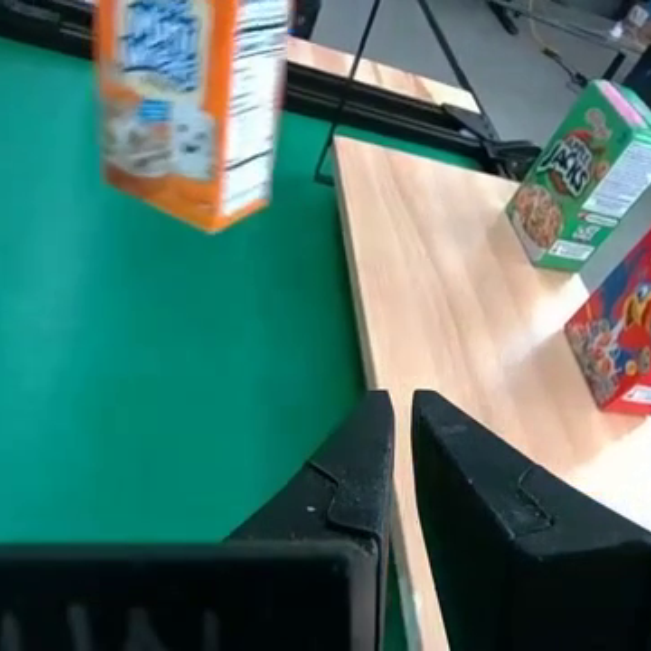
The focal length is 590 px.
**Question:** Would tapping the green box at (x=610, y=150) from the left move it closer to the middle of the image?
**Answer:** No

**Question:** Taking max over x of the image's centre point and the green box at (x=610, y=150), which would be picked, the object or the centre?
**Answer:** The object

